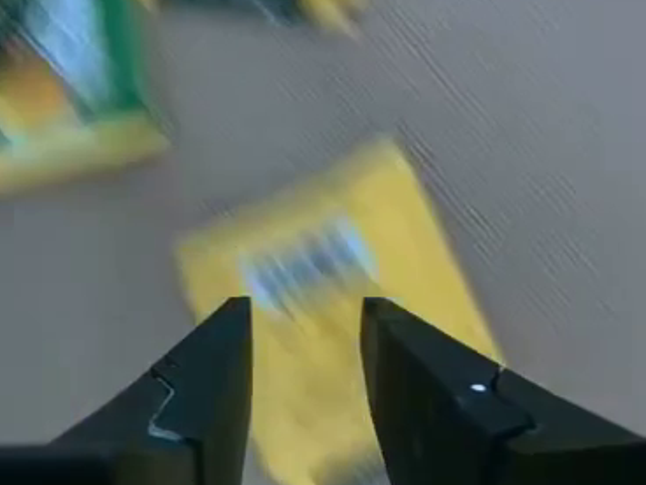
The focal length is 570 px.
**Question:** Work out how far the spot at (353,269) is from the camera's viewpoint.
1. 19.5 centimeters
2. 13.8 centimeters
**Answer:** 2

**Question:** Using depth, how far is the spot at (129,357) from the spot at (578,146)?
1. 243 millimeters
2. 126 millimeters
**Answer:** 2

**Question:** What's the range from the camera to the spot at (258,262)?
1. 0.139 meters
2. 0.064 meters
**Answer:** 1

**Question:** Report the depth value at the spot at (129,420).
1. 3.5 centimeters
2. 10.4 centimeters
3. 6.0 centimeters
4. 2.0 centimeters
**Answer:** 3

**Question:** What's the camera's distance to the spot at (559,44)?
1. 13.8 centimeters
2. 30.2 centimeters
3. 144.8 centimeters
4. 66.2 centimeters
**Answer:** 1

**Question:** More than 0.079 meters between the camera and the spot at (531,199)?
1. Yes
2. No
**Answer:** 1

